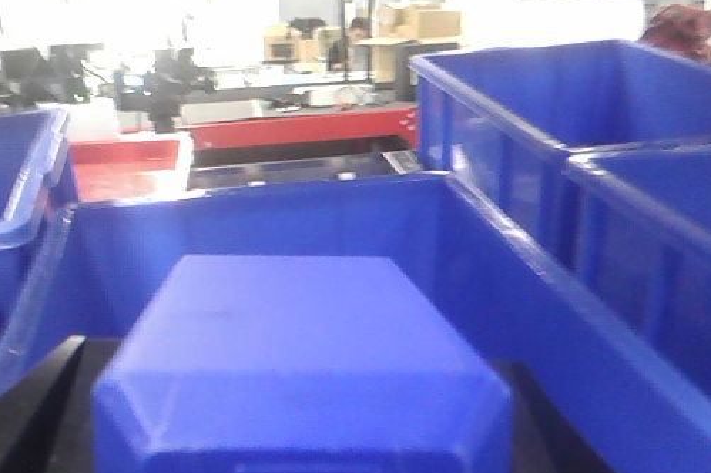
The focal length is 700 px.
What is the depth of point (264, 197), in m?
0.62
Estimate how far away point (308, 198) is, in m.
0.63
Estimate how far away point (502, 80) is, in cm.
107.9
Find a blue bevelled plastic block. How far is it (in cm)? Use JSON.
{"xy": [302, 433], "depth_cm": 7.1}
